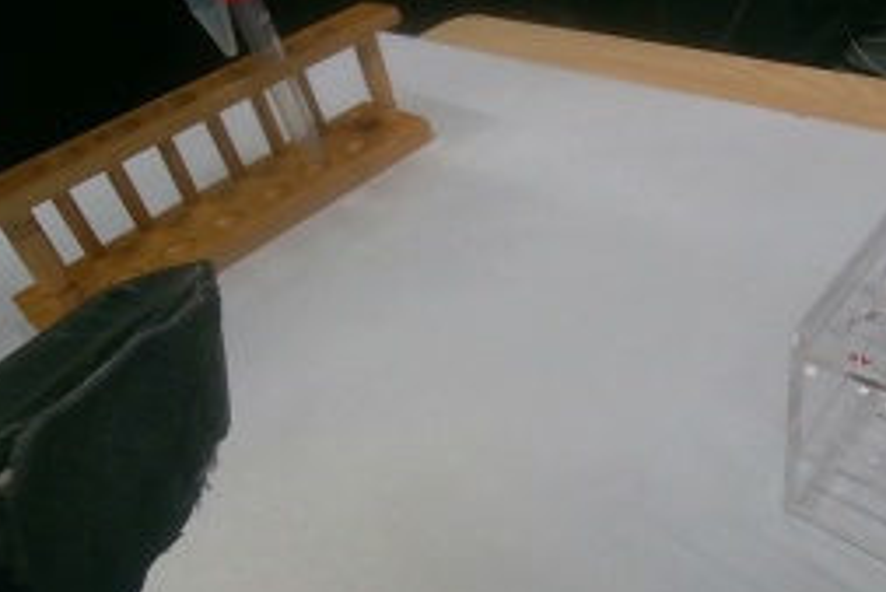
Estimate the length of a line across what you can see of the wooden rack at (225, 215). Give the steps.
Real size ≈ 21.7 cm
Opposite edges: (24, 261), (391, 87)
Apparent size = √((391 - 24)² + (261 - 87)²) = 406 px
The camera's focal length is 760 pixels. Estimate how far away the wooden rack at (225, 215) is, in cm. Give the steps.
Distance = focal length · real size / apparent size = 760 · 21.7 / 406 = 40.6 cm
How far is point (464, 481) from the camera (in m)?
0.264
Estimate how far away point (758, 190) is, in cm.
36.9
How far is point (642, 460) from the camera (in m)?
0.256
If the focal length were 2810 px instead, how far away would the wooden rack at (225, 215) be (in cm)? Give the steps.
Distance = focal length · real size / apparent size = 2810 · 21.7 / 406 = 150.2 cm
